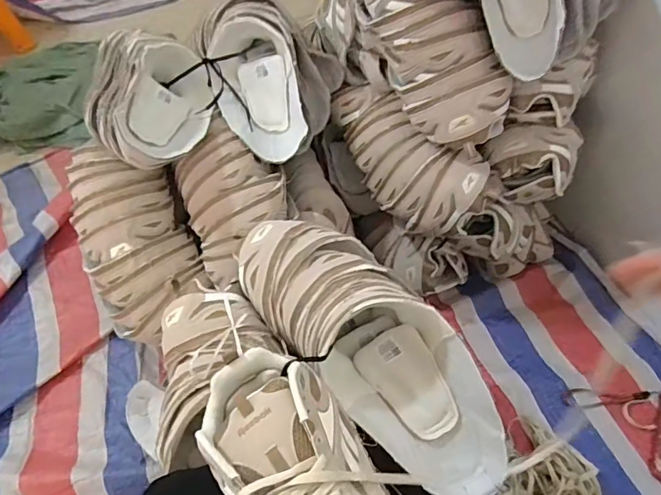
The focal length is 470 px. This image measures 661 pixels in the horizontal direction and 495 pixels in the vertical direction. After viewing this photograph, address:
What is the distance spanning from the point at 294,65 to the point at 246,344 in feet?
1.587

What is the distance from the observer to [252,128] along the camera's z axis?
32.26 inches

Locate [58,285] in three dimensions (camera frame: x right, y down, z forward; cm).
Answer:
(-57.3, 8.3, 101.6)

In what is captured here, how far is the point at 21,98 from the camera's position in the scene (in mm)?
1383

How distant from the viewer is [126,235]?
0.742 m

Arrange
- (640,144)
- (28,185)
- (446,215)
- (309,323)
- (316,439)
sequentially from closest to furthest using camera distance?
1. (316,439)
2. (309,323)
3. (446,215)
4. (640,144)
5. (28,185)

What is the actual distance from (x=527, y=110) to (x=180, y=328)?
0.606 m

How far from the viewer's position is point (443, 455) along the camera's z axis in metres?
0.524

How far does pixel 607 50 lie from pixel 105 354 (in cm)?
104.8

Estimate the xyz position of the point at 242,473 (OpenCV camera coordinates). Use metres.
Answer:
(-0.073, 0.188, 0.383)

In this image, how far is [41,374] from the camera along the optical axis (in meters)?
0.865

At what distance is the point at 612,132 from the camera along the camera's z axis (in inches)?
33.92

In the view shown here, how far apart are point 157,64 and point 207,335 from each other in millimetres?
509

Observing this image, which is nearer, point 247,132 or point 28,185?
point 247,132

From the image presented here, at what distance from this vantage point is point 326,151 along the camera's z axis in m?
0.962

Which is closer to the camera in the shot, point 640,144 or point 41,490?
point 41,490

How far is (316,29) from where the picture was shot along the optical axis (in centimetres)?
97.5

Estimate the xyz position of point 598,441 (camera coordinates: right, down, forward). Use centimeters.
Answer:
(43.3, 31.3, 72.8)

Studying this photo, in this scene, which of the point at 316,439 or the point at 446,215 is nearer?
the point at 316,439

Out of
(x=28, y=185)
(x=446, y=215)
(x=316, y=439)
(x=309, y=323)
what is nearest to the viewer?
(x=316, y=439)

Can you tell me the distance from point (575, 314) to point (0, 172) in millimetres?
1423

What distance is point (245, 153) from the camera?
0.775m

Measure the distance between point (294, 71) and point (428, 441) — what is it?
2.003 ft
